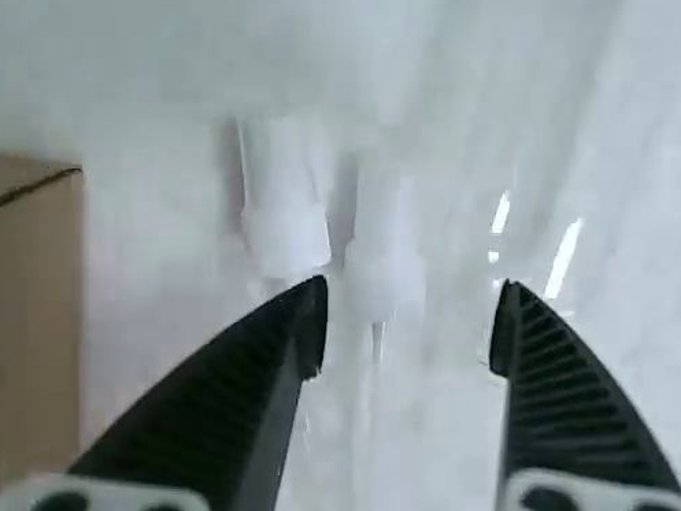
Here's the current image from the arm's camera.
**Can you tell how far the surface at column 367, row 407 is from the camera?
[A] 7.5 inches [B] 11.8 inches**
A

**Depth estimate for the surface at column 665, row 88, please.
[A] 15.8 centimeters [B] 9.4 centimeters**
A

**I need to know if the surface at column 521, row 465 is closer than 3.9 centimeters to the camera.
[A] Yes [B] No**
B

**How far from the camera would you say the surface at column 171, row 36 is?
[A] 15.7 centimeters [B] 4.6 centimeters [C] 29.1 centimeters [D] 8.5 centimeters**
A

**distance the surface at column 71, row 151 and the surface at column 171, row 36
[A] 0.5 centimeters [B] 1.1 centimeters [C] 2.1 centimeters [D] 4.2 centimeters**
D

